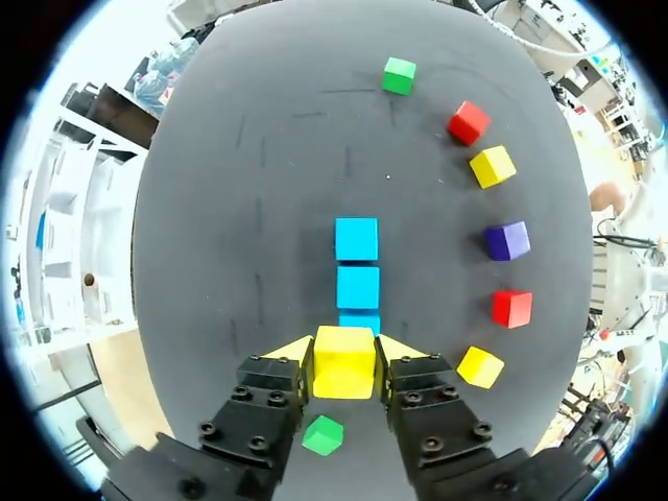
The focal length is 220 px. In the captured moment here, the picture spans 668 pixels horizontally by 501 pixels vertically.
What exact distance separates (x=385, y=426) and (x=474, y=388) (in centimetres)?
10.5

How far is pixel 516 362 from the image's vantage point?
174 mm

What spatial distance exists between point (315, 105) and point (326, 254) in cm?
15.7

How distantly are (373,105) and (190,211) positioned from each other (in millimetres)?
226

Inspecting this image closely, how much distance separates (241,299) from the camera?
0.191 metres

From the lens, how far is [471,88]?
0.600 ft

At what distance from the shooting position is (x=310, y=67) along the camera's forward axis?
0.636ft

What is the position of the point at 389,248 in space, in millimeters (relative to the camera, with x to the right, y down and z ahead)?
(39, -5, 185)

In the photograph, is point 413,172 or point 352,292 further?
point 413,172

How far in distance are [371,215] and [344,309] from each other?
8.2 cm

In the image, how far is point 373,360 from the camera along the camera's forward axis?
0.093 meters

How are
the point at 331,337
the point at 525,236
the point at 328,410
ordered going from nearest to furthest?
the point at 331,337
the point at 525,236
the point at 328,410

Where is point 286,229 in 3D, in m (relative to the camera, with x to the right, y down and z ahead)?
(-0.051, -0.023, 0.190)

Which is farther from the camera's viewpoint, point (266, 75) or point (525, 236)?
point (266, 75)

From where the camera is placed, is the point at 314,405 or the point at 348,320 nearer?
the point at 348,320

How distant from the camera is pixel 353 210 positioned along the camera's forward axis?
187 millimetres

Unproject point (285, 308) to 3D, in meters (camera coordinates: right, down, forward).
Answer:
(-0.053, 0.048, 0.189)

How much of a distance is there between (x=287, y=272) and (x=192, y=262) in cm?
11.2

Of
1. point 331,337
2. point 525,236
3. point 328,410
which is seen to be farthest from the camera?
point 328,410

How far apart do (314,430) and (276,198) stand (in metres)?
0.227

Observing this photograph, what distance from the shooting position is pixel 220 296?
0.631 ft

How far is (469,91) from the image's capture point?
18.3 cm

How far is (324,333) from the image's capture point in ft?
0.355
